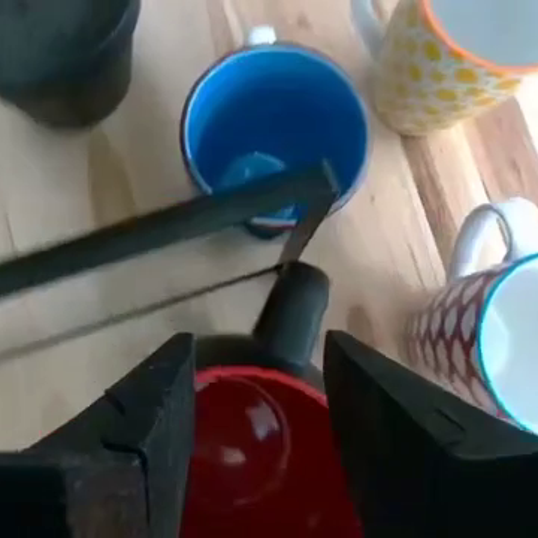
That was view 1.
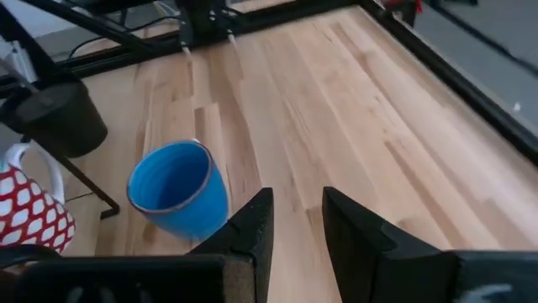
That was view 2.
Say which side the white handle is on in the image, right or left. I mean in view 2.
Left
